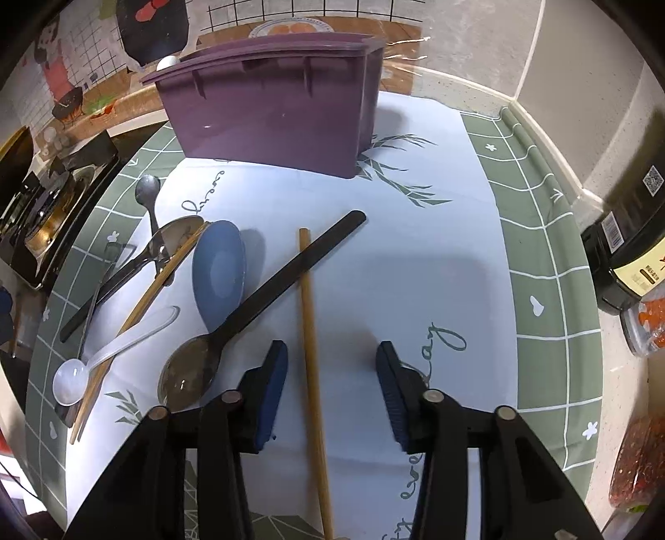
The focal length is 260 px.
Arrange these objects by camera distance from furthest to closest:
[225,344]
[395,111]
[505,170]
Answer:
[395,111], [505,170], [225,344]

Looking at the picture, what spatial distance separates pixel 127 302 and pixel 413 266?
195mm

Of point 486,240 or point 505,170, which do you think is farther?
point 505,170

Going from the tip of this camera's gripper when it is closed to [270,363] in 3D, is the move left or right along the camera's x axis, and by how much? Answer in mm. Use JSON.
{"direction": "left", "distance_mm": 26}

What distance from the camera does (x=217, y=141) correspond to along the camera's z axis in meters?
0.183

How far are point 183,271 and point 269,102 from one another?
0.420 ft

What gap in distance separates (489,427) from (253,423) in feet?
0.236

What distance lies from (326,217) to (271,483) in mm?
162

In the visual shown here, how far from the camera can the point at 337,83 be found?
0.383 feet

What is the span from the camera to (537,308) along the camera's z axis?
0.445ft

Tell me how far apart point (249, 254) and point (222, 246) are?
2.3 cm

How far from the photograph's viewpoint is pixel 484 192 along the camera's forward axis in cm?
18.4

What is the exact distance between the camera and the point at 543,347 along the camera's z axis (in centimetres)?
12.2

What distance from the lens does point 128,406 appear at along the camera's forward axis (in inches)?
4.16

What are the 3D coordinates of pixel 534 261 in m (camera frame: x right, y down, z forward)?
(0.156, -0.016, 0.151)

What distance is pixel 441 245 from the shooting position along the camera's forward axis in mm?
158

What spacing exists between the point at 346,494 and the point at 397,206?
180 mm

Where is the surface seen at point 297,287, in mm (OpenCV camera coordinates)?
(-19, 3, 143)

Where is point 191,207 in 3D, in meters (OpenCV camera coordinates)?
(-0.113, -0.060, 0.177)

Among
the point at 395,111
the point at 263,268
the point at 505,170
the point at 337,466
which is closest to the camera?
the point at 337,466

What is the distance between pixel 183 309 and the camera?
0.137 metres

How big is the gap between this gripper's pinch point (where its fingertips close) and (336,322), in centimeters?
1.6

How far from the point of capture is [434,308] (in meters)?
0.138

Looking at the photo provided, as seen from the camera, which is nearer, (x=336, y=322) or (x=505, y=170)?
(x=336, y=322)

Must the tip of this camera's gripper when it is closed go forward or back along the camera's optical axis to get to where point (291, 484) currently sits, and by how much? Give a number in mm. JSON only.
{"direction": "back", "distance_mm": 35}

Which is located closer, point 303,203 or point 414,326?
point 414,326

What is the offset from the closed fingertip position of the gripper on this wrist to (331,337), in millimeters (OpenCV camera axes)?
(-1, -8, 2)
